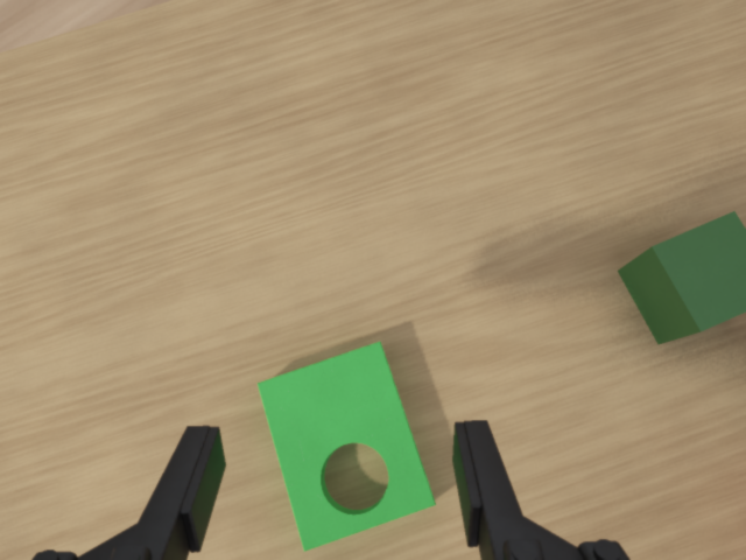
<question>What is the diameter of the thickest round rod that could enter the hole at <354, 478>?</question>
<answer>About 1.0 inches.</answer>
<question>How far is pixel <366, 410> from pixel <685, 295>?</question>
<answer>About 4.6 inches.</answer>
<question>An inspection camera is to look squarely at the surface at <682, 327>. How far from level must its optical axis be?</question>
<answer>About 0 deg.</answer>
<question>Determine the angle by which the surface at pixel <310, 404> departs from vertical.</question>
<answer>About 90 deg.</answer>
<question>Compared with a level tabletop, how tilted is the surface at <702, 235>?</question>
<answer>About 0 deg.</answer>
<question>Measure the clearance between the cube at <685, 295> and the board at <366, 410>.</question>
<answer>About 3.9 inches.</answer>
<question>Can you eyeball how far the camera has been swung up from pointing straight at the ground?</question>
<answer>About 14 deg.</answer>
